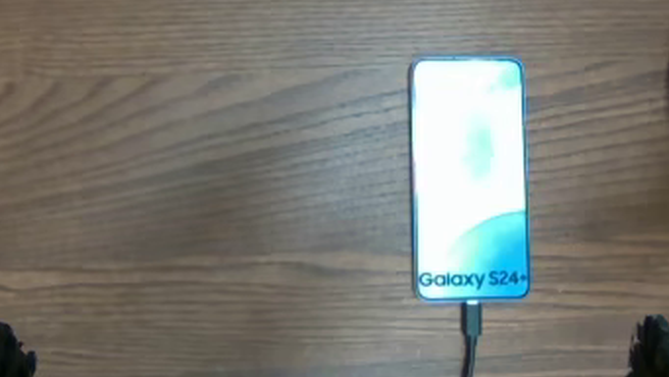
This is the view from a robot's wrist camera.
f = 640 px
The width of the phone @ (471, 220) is 7.5 centimetres.
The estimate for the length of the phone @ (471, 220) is 15.6 centimetres.
